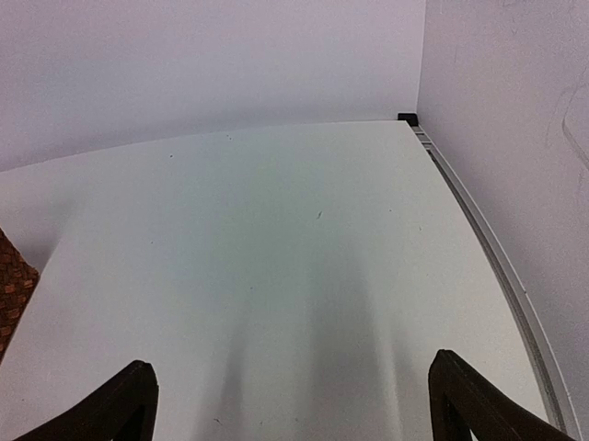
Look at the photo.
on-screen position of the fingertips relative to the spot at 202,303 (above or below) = below
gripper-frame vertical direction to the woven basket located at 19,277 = down
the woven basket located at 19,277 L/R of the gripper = left
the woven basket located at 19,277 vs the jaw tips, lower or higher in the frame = higher
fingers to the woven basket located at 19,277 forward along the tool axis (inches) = 5
